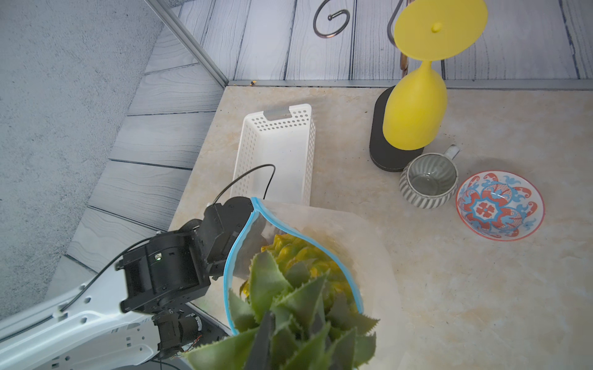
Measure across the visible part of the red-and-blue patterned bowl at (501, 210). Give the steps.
Real size: about 11.5 cm
Opposite edges: (500, 170), (500, 240)
Size in the image = 240 - 170 = 70 px
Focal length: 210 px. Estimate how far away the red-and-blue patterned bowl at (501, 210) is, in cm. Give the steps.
Depth = focal length * real size / size in the image = 210 * 11.5 / 70 = 34.5 cm
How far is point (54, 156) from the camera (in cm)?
65.1
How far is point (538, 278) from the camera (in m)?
0.355
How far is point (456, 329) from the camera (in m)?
0.378
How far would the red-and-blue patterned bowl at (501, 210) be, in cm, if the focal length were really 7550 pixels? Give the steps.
Depth = focal length * real size / size in the image = 7550 * 11.5 / 70 = 1240.4 cm
